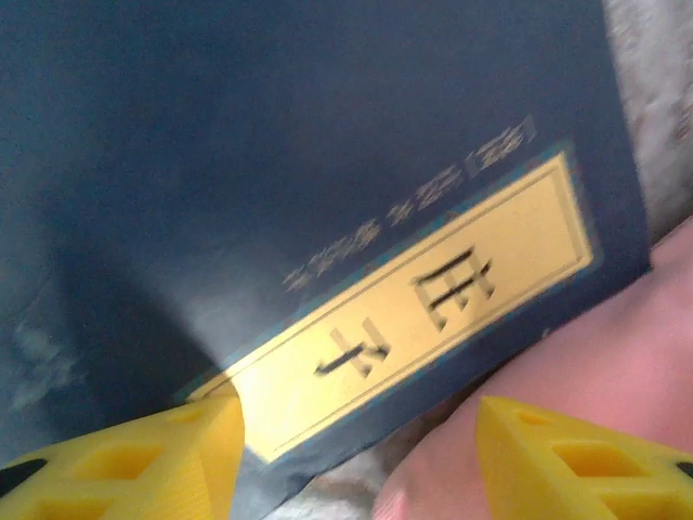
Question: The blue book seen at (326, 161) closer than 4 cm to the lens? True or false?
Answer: false

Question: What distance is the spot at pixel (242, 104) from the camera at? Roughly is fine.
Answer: 7 cm

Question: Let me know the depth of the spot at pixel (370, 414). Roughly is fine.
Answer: 11 cm

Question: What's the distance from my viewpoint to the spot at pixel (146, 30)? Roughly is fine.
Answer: 7 cm

